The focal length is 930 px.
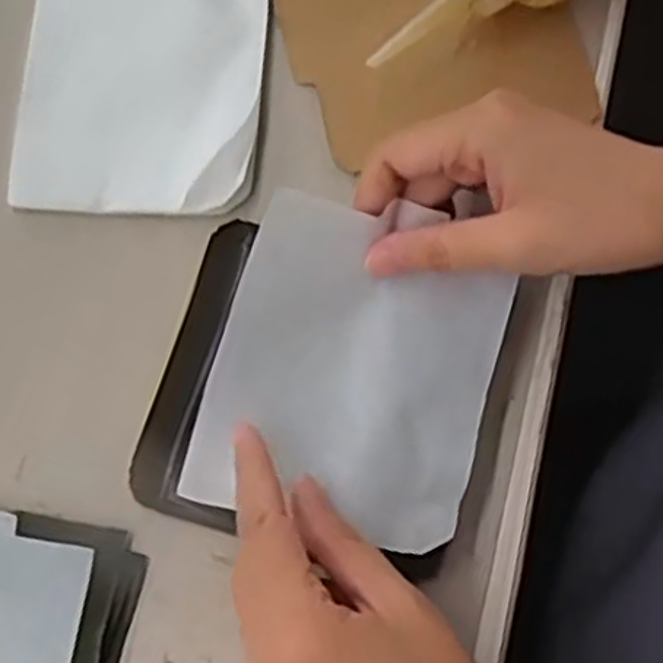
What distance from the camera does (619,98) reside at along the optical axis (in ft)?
2.339

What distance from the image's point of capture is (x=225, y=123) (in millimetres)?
417

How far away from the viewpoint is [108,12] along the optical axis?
0.437 m

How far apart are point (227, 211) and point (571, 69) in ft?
0.562

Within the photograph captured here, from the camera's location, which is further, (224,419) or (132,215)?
(132,215)

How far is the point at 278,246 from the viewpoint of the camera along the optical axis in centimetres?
35.6

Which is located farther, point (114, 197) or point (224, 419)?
point (114, 197)

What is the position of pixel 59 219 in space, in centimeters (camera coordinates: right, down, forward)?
(-12.0, -4.9, 41.4)

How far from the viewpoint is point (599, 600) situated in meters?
0.339

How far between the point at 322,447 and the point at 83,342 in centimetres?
11.8

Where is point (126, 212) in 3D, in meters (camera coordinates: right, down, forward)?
(-0.090, -0.052, 0.413)

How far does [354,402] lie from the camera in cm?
35.7

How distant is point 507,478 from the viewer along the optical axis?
15.14 inches

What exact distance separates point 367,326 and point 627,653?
0.148 metres

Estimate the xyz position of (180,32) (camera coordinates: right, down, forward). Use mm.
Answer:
(-69, -136, 431)

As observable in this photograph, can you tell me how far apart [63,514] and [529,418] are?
0.644 feet

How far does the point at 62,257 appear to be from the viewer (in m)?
0.411

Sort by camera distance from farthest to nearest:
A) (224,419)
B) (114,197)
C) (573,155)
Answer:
(114,197)
(224,419)
(573,155)

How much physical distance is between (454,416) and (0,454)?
0.186m

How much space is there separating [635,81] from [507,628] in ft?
1.608

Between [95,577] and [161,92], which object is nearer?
[95,577]

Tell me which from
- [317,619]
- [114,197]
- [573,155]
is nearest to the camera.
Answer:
[317,619]

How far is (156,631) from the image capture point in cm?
36.6
